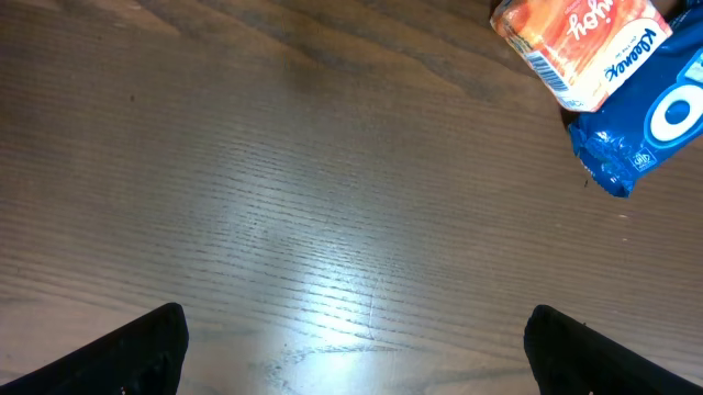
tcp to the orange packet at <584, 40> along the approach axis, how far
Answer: That'd be 12.2 centimeters.
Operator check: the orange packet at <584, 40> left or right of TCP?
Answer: Right, no doubt.
